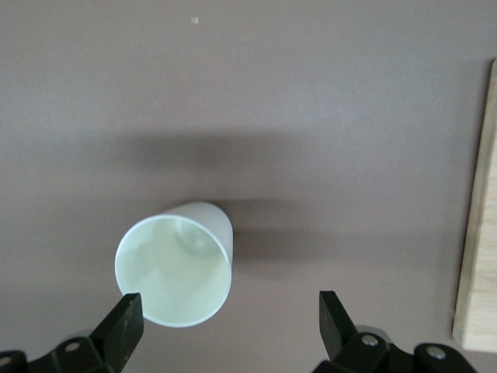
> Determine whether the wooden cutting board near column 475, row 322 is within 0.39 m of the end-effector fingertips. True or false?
true
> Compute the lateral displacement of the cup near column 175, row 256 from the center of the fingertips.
left: 0.052 m
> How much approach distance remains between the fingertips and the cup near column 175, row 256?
0.091 m
